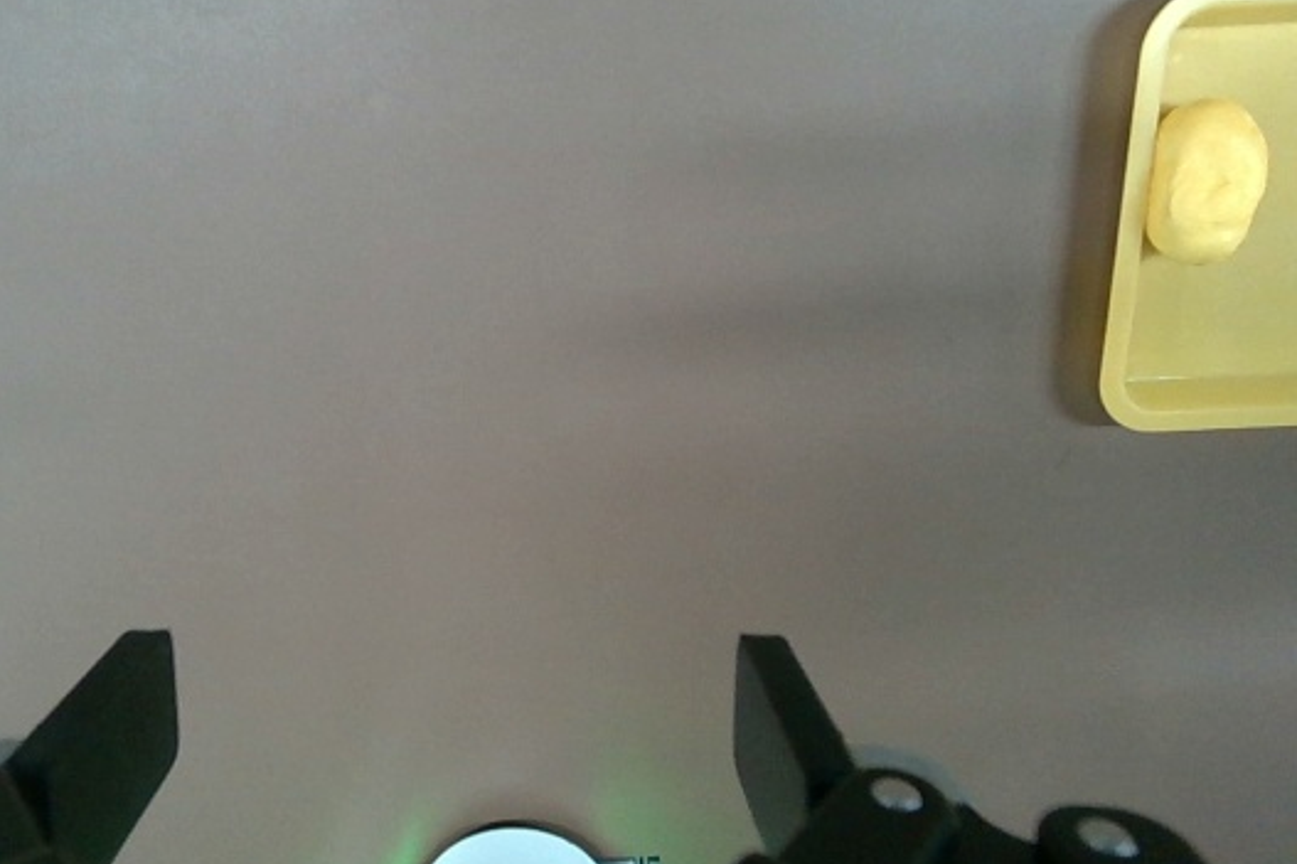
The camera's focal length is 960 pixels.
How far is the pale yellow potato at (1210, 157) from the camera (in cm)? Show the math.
True size: about 9.2 cm
Edge pixels: (1199, 261), (1217, 100)
Apparent size = sqrt((1217 - 1199)^2 + (261 - 100)^2) = 162 px
Depth = focal length * true size / apparent size = 960 * 9.2 / 162 = 54.5 cm
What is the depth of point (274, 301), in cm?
57.9
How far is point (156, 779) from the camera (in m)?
0.145
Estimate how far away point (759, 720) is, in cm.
13.5
